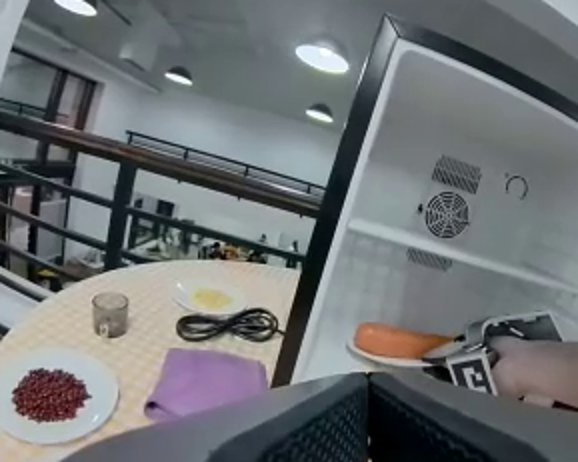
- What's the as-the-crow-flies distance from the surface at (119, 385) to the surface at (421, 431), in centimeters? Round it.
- 38 centimeters
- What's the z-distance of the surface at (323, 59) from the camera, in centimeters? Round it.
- 243 centimeters
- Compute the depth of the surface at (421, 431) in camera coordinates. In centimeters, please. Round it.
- 7 centimeters
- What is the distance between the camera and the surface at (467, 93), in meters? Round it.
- 0.26 meters
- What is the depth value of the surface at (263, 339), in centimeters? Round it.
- 50 centimeters
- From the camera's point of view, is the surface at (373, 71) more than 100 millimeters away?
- yes
